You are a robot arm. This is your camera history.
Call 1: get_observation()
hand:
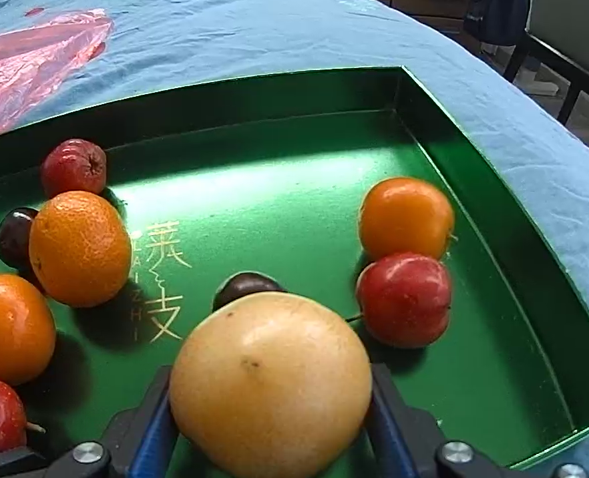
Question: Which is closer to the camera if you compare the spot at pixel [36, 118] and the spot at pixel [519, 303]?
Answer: That would be the spot at pixel [519, 303].

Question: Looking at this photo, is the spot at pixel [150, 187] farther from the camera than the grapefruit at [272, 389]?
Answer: yes

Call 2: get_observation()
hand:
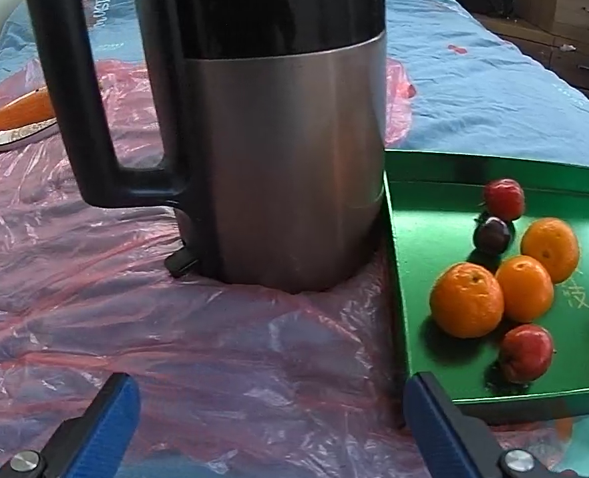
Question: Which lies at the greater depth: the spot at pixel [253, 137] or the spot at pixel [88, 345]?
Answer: My answer is the spot at pixel [88, 345].

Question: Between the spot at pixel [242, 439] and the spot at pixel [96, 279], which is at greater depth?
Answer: The spot at pixel [96, 279] is more distant.

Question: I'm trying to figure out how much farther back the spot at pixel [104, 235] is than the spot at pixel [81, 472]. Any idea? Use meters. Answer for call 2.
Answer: About 0.241 meters.

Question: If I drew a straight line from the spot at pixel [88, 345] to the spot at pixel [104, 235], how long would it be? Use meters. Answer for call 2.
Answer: Estimated: 0.109 meters.

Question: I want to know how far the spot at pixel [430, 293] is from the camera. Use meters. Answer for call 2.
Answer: 0.259 meters.

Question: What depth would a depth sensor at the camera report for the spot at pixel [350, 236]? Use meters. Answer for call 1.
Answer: Maybe 0.180 meters.

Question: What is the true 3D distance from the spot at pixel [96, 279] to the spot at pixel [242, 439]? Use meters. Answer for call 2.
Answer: 0.162 meters or so.

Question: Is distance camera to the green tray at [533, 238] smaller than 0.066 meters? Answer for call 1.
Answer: no

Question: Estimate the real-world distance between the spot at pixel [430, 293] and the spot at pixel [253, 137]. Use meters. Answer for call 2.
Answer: Around 0.151 meters.

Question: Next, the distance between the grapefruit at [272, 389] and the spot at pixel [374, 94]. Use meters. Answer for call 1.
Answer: Best guess: 0.209 meters.

